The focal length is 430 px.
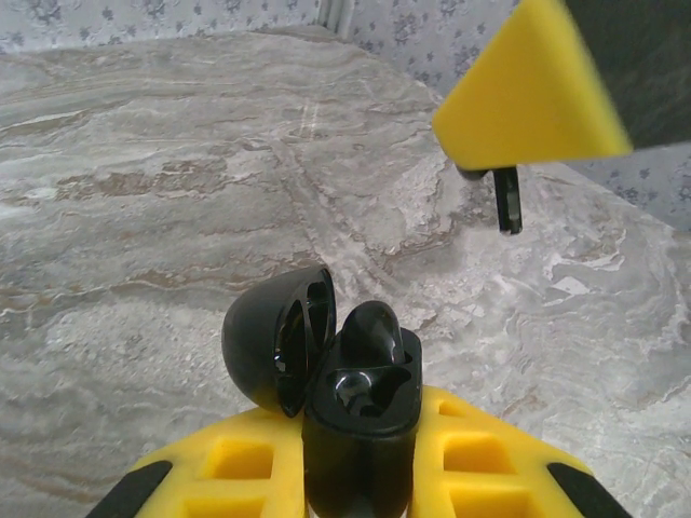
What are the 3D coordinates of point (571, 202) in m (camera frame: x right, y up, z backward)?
(0.244, 0.063, -0.465)

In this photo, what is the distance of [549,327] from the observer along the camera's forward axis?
31.5 centimetres

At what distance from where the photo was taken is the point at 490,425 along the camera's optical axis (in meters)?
0.07

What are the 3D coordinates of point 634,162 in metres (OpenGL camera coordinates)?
(0.375, 0.129, -0.554)

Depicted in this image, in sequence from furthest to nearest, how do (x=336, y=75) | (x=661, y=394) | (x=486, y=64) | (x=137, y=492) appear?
1. (x=336, y=75)
2. (x=661, y=394)
3. (x=486, y=64)
4. (x=137, y=492)

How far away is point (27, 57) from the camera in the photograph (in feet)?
1.26

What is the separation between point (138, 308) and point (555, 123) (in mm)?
229

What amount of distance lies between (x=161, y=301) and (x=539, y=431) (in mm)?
234

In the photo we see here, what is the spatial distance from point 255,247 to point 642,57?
0.25 m

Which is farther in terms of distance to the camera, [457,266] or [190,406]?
[457,266]

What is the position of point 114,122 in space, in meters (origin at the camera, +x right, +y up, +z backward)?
(-0.197, 0.114, -0.350)

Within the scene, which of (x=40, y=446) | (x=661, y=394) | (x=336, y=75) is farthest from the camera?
(x=336, y=75)

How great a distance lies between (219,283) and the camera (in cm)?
26.4

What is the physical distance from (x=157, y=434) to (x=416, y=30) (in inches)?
26.10

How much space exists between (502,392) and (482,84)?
8.73 inches

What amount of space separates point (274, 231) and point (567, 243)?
10.97 inches

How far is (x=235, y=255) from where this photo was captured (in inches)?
11.15

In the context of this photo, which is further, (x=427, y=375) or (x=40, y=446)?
(x=427, y=375)

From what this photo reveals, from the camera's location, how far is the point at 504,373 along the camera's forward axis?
27.3 cm

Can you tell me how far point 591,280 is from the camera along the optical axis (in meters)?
0.37

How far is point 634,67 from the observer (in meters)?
0.07

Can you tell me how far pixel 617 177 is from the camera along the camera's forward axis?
573mm

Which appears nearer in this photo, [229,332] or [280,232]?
[229,332]
